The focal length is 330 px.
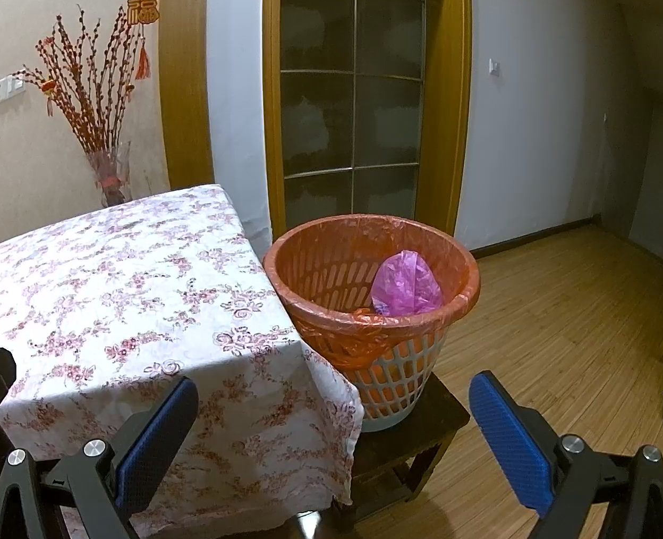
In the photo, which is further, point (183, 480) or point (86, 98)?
point (86, 98)

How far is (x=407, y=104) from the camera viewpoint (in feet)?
5.321

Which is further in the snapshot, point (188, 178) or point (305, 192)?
point (305, 192)

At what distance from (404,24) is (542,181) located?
4.954 feet

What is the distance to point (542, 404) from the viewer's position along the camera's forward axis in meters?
1.004

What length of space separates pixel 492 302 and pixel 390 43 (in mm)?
1479

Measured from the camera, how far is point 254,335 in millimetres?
277

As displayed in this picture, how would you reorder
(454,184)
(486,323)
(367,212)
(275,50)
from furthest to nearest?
(367,212), (454,184), (486,323), (275,50)

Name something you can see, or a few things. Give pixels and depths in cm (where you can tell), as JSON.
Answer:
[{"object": "dark stool", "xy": [410, 435], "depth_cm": 48.4}, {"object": "white waste basket", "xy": [392, 369], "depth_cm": 37.5}, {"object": "glass door", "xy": [352, 98]}, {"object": "crumpled pink plastic bag", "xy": [406, 284], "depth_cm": 50.0}]

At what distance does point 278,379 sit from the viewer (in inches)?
11.11

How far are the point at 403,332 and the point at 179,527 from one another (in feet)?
1.514

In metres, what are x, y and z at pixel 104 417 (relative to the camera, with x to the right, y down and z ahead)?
(-0.203, 0.128, 0.218)

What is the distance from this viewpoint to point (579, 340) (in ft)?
4.255

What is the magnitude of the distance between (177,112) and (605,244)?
11.835 ft

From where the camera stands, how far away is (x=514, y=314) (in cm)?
151.2

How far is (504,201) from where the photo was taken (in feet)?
6.280

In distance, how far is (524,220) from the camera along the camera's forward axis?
6.965 feet

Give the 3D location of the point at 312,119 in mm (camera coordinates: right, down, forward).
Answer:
(-91, -714, 1451)
